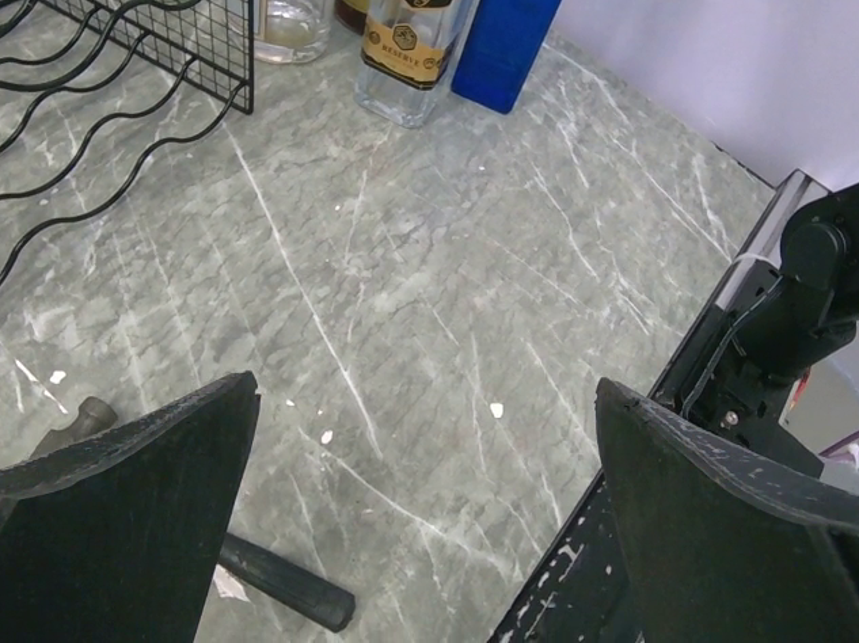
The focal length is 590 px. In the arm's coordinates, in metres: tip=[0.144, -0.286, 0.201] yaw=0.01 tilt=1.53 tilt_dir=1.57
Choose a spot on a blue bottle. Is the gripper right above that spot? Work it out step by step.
Blue bottle: at (495, 26)
Going straight down, the gripper lands at: (324, 566)
Error right in the picture ≈ 0.071 m
Error up in the picture ≈ 0.403 m
Picture right, in the arm's axes = (cos(yaw), sin(yaw)) = (cos(0.01), sin(0.01)) = (1.000, 0.010)
Picture up, in the arm's axes = (-sin(yaw), cos(yaw)) = (-0.010, 1.000)
Move = error right * picture right + error up * picture up = 0.071 * (1.000, 0.010) + 0.403 * (-0.010, 1.000) = (0.067, 0.404) m
New position = tip + move = (0.144, -0.286) + (0.067, 0.404) = (0.211, 0.118) m
Distance to move = sqrt(0.067^2 + 0.404^2) = 0.410 m
Lined up (within 0.02 m)? 0.410 >= 0.02, so no
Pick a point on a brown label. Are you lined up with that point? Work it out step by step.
Brown label: at (396, 53)
Going straight down, the gripper lands at: (324, 566)
Error right in the picture ≈ -0.005 m (measured in the arm's xy plane; from this camera angle, the point appears right of the landing spot)
Error up in the picture ≈ 0.344 m
Picture right, in the arm's axes = (cos(yaw), sin(yaw)) = (cos(0.01), sin(0.01)) = (1.000, 0.010)
Picture up, in the arm's axes = (-sin(yaw), cos(yaw)) = (-0.010, 1.000)
Move = error right * picture right + error up * picture up = -0.005 * (1.000, 0.010) + 0.344 * (-0.010, 1.000) = (-0.008, 0.344) m
New position = tip + move = (0.144, -0.286) + (-0.008, 0.344) = (0.136, 0.058) m
Distance to move = sqrt((-0.008)^2 + 0.344^2) = 0.344 m
Lined up (within 0.02 m)? 0.344 >= 0.02, so no
